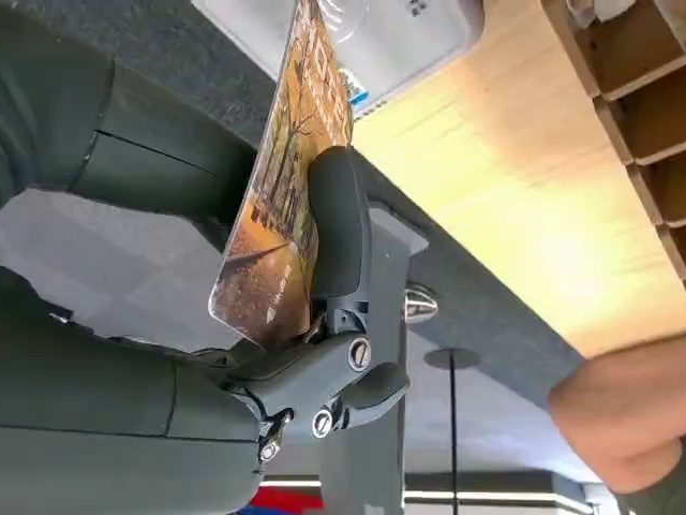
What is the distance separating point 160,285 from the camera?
2.116 meters

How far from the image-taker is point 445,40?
7.18 inches

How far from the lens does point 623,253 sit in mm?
338

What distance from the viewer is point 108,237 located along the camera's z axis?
1782 millimetres

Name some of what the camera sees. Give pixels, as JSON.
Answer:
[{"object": "card", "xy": [284, 193]}]

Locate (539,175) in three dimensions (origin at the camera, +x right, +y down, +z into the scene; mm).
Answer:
(115, -48, 279)

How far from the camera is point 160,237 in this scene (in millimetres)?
1759

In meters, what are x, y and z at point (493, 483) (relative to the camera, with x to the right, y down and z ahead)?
(1.568, 2.367, 4.928)

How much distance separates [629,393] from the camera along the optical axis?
0.477m

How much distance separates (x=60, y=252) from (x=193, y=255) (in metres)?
0.626

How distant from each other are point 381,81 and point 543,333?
7.274ft

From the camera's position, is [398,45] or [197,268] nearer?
[398,45]

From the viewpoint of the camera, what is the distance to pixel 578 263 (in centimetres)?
35.3

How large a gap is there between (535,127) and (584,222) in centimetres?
9.5

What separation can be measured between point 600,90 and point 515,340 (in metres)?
2.316

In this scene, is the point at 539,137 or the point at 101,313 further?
the point at 101,313

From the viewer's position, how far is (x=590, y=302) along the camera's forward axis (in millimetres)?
399

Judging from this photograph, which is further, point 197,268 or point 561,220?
point 197,268
